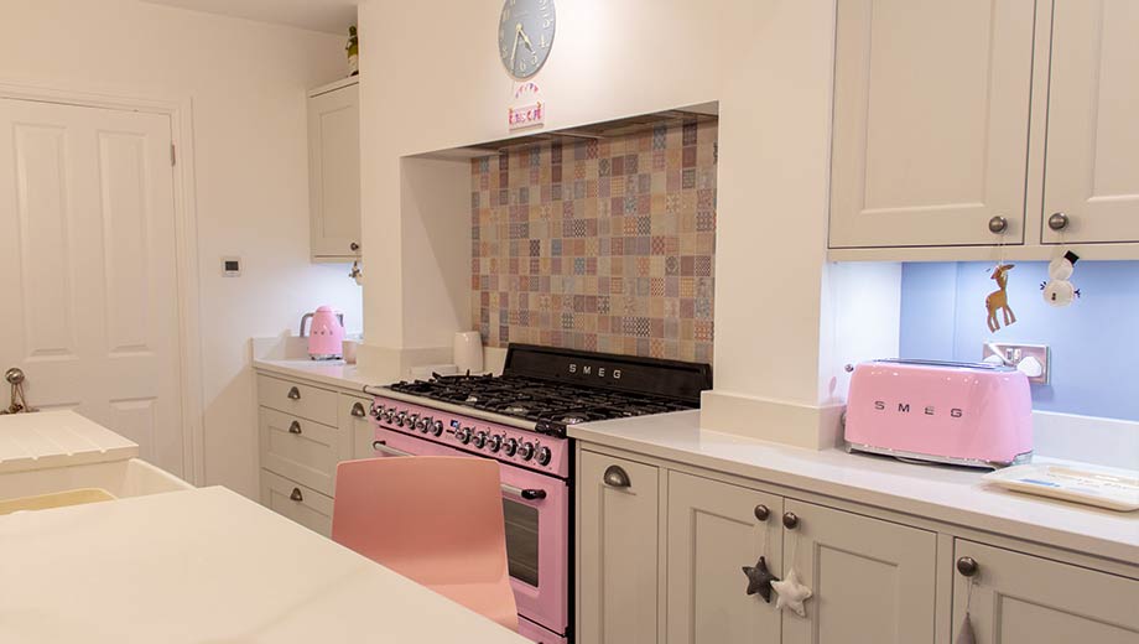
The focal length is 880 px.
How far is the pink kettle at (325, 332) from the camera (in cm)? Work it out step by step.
Opposite edges: (322, 305), (322, 360)
Actual size ≈ 26.6 cm
Size in the image = 360 − 305 = 55 px
Distance from the camera = focal length × actual size ÷ size in the image = 880 × 26.6 ÷ 55 = 425.6 cm
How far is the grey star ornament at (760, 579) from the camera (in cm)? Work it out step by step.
Opposite edges: (763, 556), (763, 600)
Actual size ≈ 9.9 cm
Size in the image = 600 − 556 = 44 px
Distance from the camera = focal length × actual size ÷ size in the image = 880 × 9.9 ÷ 44 = 198.0 cm
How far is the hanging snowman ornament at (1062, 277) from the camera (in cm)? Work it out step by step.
Opposite edges: (1064, 251), (1064, 305)
Actual size ≈ 10.8 cm
Size in the image = 305 − 251 = 54 px
Distance from the camera = focal length × actual size ÷ size in the image = 880 × 10.8 ÷ 54 = 176.0 cm
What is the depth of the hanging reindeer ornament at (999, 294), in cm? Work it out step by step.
Opposite edges: (997, 265), (999, 329)
Actual size ≈ 13.8 cm
Size in the image = √((999 − 997)² + (329 − 265)²) = 64 px
Distance from the camera = focal length × actual size ÷ size in the image = 880 × 13.8 ÷ 64 = 189.8 cm
